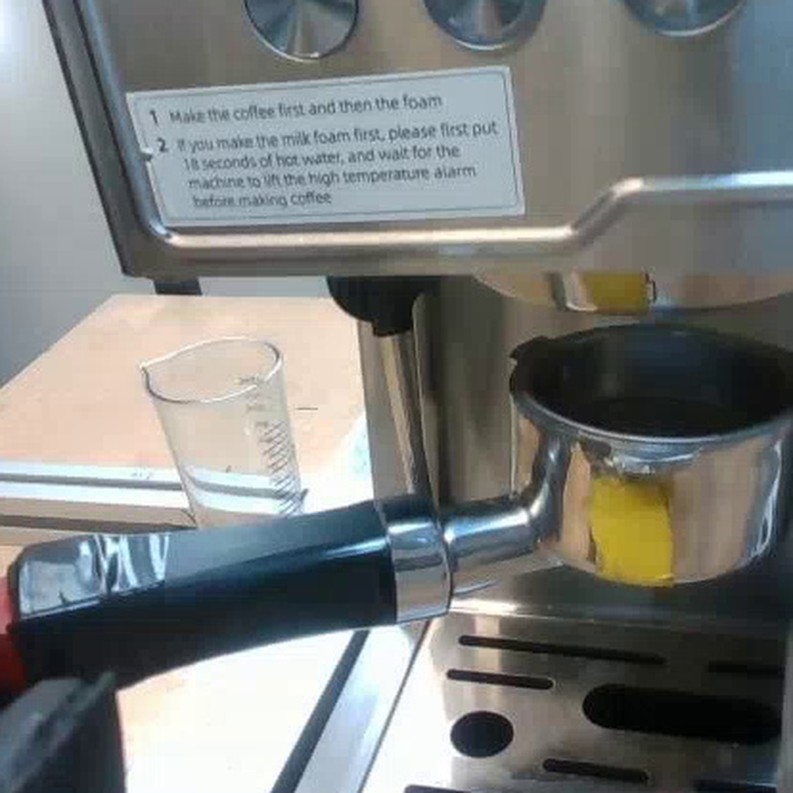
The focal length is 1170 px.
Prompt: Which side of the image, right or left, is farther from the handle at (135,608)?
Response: right

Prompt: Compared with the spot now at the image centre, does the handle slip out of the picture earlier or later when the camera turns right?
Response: earlier

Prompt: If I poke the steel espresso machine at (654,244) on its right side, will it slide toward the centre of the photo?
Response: yes

